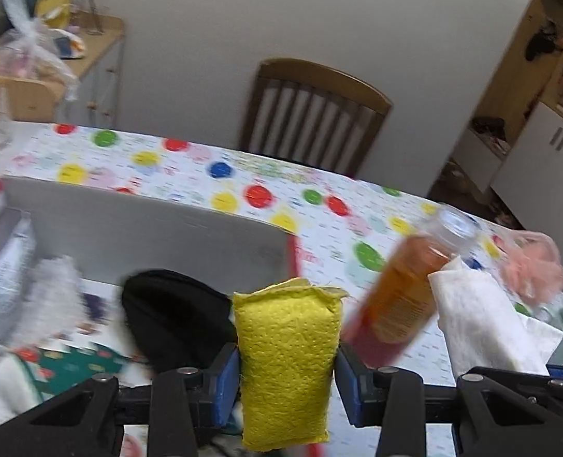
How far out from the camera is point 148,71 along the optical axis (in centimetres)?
108.2

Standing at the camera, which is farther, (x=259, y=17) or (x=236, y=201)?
(x=259, y=17)

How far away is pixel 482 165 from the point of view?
2667 millimetres

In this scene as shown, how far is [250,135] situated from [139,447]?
44.47 inches

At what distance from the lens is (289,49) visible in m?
1.108

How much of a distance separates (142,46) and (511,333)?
1.181 metres

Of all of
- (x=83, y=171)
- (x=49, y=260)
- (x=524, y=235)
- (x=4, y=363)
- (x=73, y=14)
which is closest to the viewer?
(x=4, y=363)

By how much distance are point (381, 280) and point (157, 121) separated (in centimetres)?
108.4

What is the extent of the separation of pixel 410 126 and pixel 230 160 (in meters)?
0.972

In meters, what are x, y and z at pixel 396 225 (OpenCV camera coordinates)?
(0.181, -0.006, 0.595)

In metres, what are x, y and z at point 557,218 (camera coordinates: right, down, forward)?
(1.709, -0.099, 1.969)

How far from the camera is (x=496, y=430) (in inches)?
2.30

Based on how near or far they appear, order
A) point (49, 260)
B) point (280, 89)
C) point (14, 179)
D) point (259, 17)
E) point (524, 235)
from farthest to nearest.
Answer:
point (280, 89), point (259, 17), point (524, 235), point (49, 260), point (14, 179)

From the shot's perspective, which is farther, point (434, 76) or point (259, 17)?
point (434, 76)

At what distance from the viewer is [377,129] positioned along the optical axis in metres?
1.207

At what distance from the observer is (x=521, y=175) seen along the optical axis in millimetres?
2289

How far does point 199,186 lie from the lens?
1.697 ft

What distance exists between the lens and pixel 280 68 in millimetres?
1103

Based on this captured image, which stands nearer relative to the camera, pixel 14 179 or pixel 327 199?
pixel 14 179

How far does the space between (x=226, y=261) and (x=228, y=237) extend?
0.085ft

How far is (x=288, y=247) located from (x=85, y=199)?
0.581 ft

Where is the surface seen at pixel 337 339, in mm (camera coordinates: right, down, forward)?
(20, 39, 133)

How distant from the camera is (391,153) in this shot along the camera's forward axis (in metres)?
1.413
